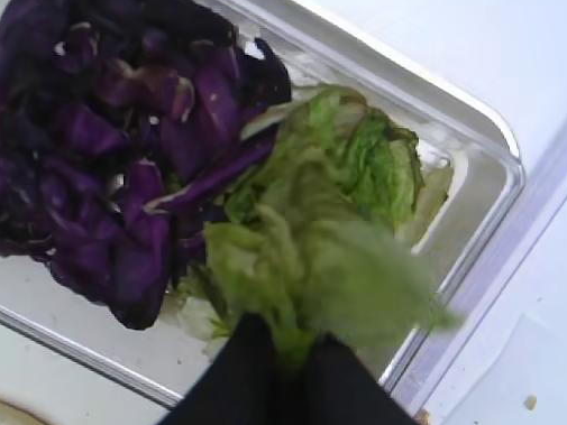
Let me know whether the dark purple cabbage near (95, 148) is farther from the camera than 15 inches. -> No
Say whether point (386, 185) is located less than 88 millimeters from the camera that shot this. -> No
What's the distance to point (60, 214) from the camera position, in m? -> 0.211 meters
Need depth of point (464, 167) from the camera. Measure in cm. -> 22.4 centimeters
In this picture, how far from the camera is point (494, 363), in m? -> 0.249 meters
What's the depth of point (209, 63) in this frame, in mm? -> 200 millimeters
